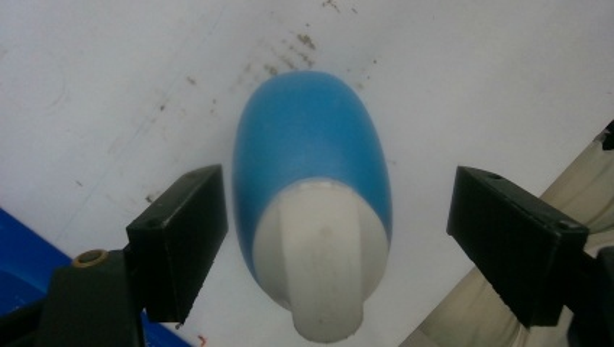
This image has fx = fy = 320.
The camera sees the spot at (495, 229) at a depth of 8.3cm.
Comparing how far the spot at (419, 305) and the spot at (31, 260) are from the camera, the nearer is the spot at (31, 260).
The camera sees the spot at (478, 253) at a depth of 9.1cm.
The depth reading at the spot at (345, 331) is 6.6cm.
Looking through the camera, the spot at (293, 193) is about 7.6cm away.
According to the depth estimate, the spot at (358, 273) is 6.6cm from the camera.
